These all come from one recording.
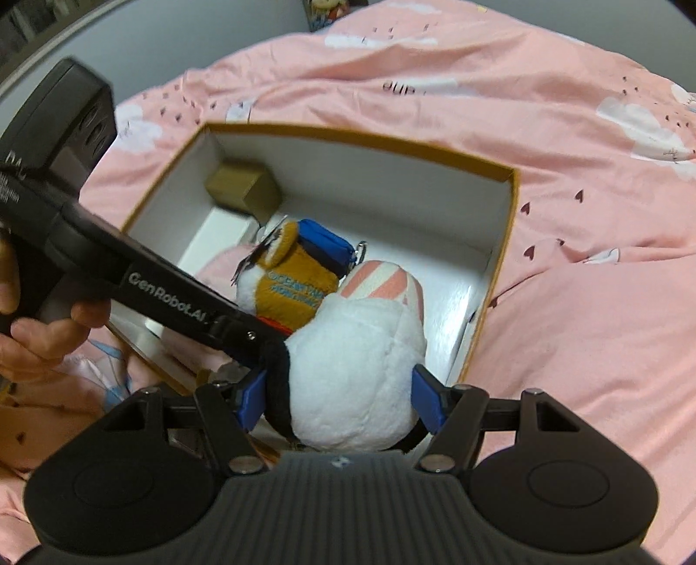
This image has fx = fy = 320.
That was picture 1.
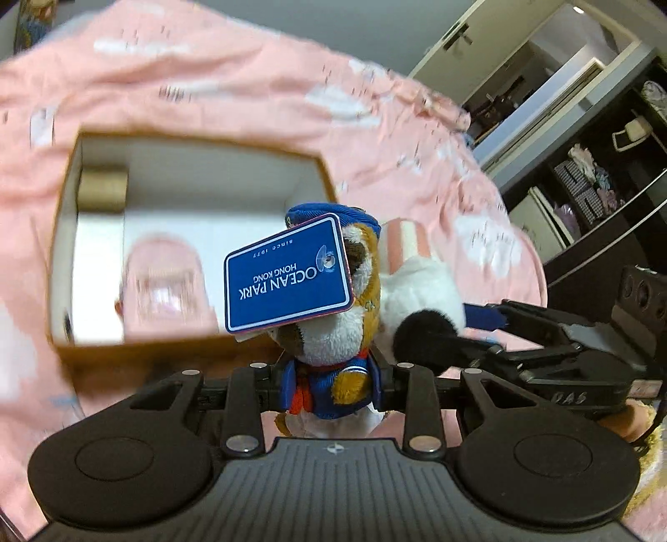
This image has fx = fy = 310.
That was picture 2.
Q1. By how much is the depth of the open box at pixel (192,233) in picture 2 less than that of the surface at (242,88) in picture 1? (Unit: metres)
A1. 0.106 meters

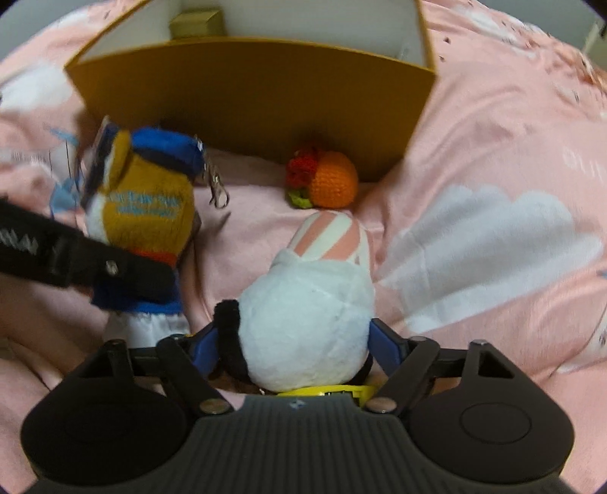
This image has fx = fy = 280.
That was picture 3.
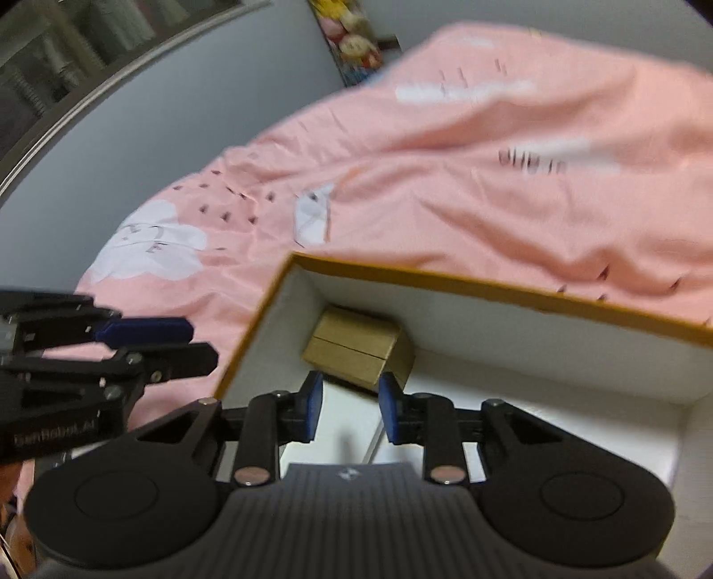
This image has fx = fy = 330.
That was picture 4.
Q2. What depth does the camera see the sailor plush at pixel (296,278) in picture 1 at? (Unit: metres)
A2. 0.186 meters

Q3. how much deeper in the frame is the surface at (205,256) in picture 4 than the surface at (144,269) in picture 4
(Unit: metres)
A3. 0.052 meters

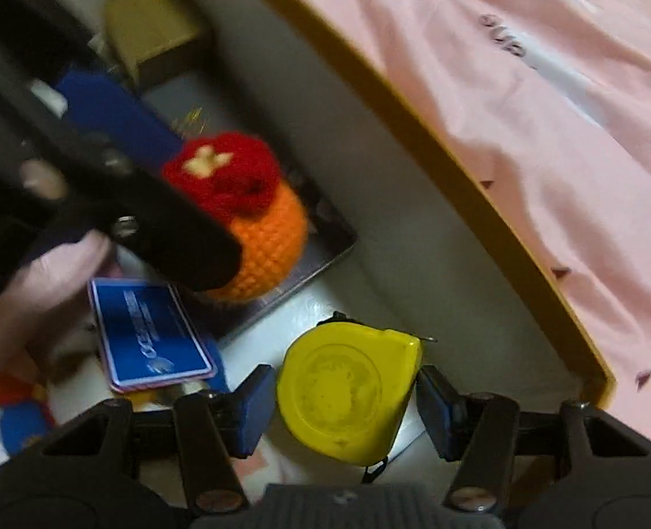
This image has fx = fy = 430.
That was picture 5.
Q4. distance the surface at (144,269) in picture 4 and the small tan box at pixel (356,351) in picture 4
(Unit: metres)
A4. 0.258 meters

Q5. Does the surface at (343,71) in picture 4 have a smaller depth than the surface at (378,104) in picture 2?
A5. no

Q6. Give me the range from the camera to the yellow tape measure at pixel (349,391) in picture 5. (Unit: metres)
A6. 0.135 meters

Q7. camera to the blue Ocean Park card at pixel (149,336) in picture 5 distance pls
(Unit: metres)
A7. 0.147 meters

